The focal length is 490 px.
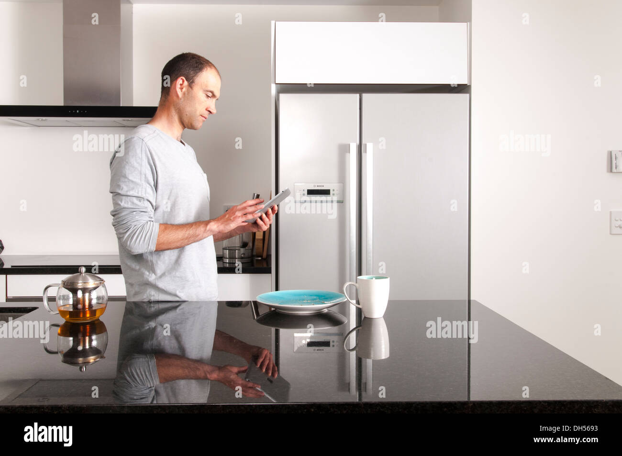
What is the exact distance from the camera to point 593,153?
243 centimetres

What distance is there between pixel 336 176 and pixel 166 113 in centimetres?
98

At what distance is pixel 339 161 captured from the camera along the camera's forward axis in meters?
2.38

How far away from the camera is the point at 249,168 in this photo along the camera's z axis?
297cm

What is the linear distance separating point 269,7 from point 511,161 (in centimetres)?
168

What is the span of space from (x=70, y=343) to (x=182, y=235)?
51 centimetres

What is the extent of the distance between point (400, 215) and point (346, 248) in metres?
0.31

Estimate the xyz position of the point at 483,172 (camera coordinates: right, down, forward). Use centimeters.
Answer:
(85, -27, 241)

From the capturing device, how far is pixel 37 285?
2.39 m

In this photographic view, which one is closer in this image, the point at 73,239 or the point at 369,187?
the point at 369,187

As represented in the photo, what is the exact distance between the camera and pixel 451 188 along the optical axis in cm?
239

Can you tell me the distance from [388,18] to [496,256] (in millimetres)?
1568

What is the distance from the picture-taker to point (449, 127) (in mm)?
2383

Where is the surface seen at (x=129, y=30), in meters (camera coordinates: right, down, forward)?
(-1.05, -1.15, 2.86)

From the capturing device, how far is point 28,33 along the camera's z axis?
114 inches

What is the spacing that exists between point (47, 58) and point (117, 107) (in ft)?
2.57

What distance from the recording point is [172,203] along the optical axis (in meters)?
1.53

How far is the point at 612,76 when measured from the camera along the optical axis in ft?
7.97

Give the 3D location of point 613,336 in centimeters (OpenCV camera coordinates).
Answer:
(150, 54, 246)
